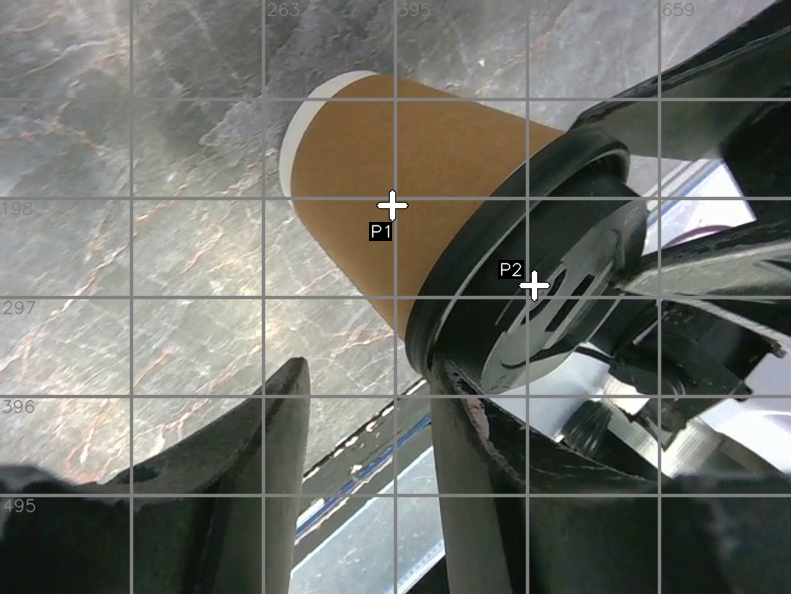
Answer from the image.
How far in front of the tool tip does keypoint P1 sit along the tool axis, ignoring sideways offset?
3.1cm.
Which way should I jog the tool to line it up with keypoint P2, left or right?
Right.
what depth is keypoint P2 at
12.7cm.
